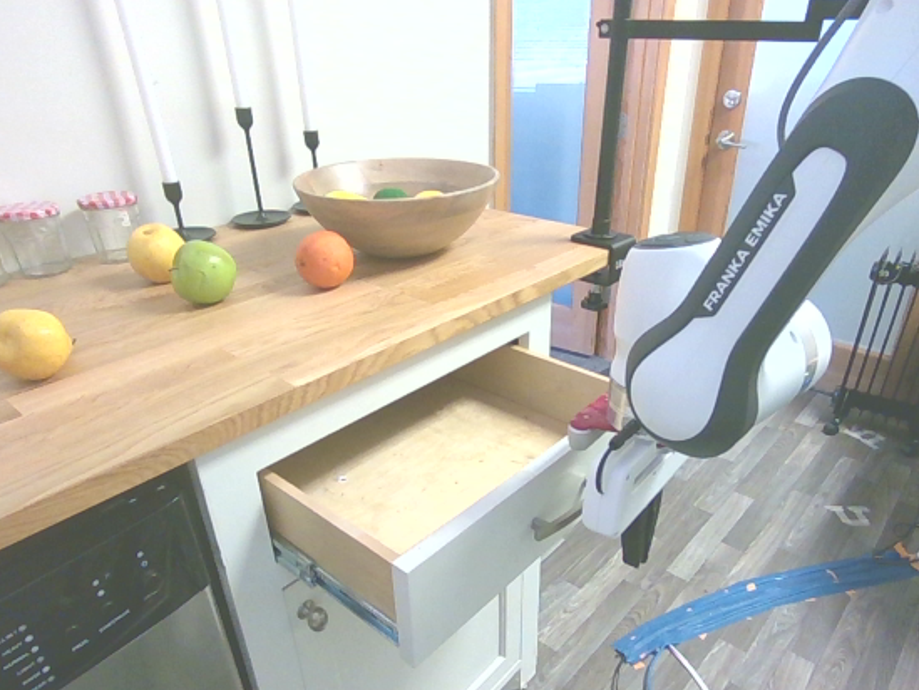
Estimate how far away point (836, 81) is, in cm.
36.7
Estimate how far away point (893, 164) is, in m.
0.345
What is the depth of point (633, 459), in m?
0.568
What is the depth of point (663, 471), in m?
0.638
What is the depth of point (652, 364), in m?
0.454
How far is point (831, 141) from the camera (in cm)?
35.8
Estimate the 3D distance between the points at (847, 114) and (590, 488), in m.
0.338
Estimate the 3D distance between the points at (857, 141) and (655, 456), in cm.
33.1
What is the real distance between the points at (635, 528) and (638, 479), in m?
0.080
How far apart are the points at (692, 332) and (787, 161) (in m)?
0.114
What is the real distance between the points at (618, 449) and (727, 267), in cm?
21.0
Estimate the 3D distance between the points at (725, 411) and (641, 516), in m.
0.243
